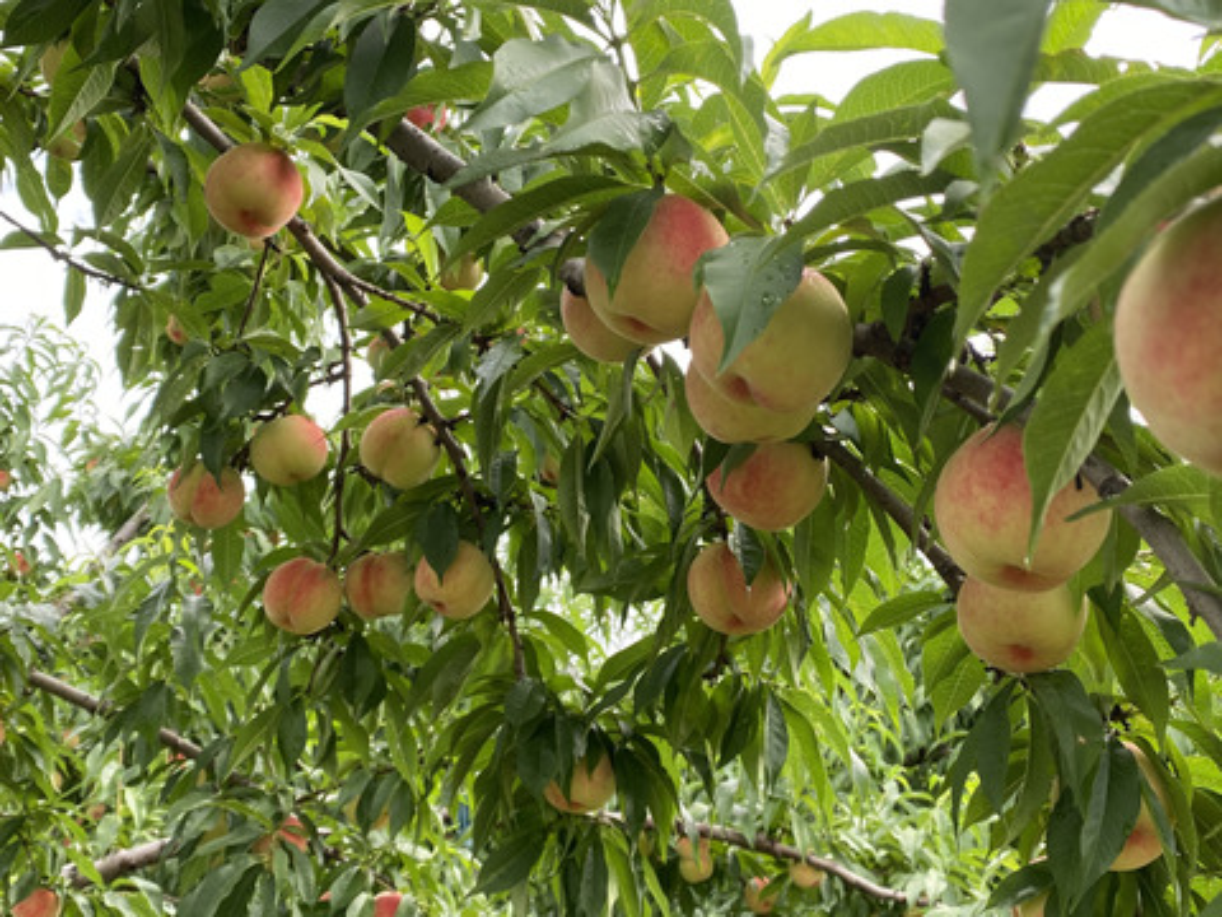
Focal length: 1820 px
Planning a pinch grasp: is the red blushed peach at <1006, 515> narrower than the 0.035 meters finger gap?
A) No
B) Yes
A) No
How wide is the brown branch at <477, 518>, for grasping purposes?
0.009 meters
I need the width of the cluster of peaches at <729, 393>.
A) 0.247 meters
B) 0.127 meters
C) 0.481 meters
B) 0.127 meters
